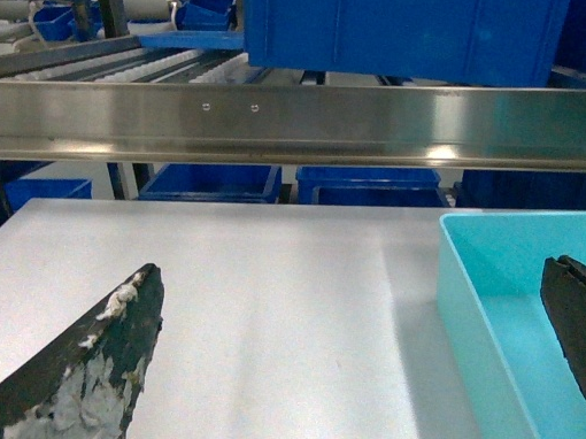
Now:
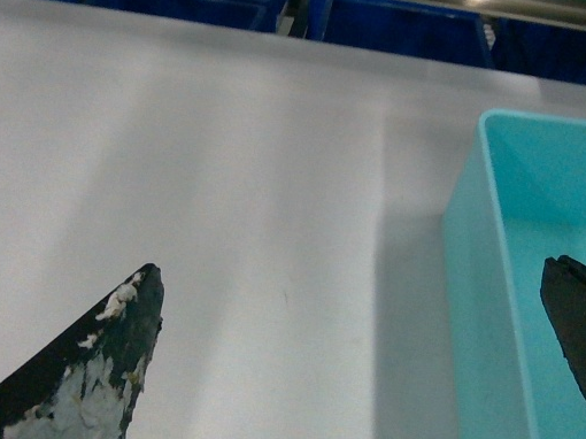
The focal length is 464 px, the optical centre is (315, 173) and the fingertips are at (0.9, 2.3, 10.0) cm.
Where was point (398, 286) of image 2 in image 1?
[415, 349]
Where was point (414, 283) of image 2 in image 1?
[426, 345]
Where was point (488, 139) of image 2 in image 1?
[451, 233]
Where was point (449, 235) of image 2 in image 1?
[443, 310]
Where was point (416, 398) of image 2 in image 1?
[446, 417]
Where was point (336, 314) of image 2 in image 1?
[374, 370]
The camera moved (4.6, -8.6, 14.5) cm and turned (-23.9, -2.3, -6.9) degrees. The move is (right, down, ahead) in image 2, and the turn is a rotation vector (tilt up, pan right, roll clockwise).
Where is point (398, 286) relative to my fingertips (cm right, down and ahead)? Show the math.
Match in image 1: (415, 349)
Lens distortion: small
Corrected for the turn = (415, 349) rotated by (23.9, 2.3, 6.9) degrees = (418, 160)
Parallax in y = 160 - 286 = -126 px
Pixels from centre = 160 - 173 = -13 px
Depth = (focal length · move down - pixels from centre · move ahead) / parallax = (464 · (-8.6) - (-13) · 14.5) / (-126) = (-3990.4 - (-188.5)) / (-126) = -3801.9 / (-126) = 30.2 cm
Right of the camera = (x - centre x) · depth / focal length = (398 - 315) · 30.2 / 464 = 5.4 cm
Down from the camera = (y - centre y) · depth / focal length = (286 - 173) · 30.2 / 464 = 7.4 cm
From the fingertips = (right, down, depth) - fingertips = (5.4, 7.4, 30.2) - (0.9, 2.3, 10.0) = (4.5, 5.1, 20.2) cm
Would the fingertips close on that exact spot? no
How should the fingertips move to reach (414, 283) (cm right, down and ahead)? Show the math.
Match in image 1: (426, 345)
Lens distortion: small
Corrected for the turn = (426, 345) rotated by (23.9, 2.3, 6.9) degrees = (429, 157)
Parallax in y = 157 - 283 = -126 px
Pixels from centre = 157 - 173 = -16 px
Depth = (focal length · move down - pixels from centre · move ahead) / parallax = (464 · (-8.6) - (-16) · 14.5) / (-126) = (-3990.4 - (-232)) / (-126) = -3758.4 / (-126) = 29.8 cm
Right of the camera = (x - centre x) · depth / focal length = (414 - 315) · 29.8 / 464 = 6.4 cm
Down from the camera = (y - centre y) · depth / focal length = (283 - 173) · 29.8 / 464 = 7.1 cm
From the fingertips = (right, down, depth) - fingertips = (6.4, 7.1, 29.8) - (0.9, 2.3, 10.0) = (5.5, 4.8, 19.8) cm
Would the fingertips close on that exact spot? no
